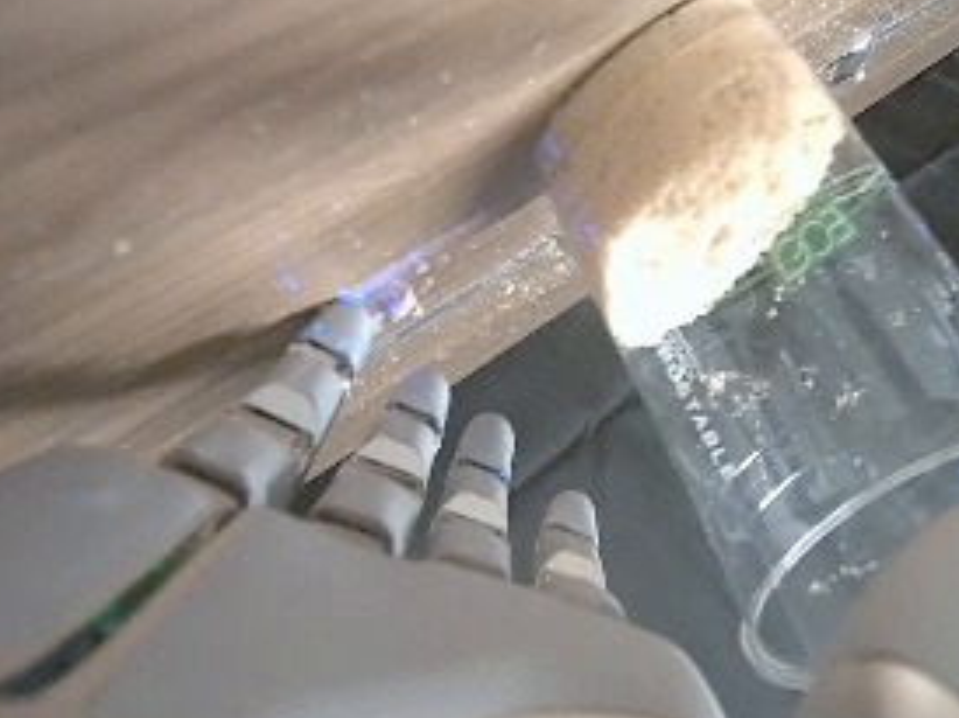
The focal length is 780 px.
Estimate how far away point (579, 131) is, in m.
0.170
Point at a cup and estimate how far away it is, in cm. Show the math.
Position in the image: (848, 390)
Opposite edges: (651, 411), (915, 215)
Span in pixels = sqrt((915 - 651)**2 + (411 - 215)**2) = 329 px
Physical span ~ 7.0 cm
Depth = focal length * physical span / span in pixels = 780 * 7.0 / 329 = 16.6 cm
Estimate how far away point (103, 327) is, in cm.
12.5
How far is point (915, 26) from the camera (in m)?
0.433
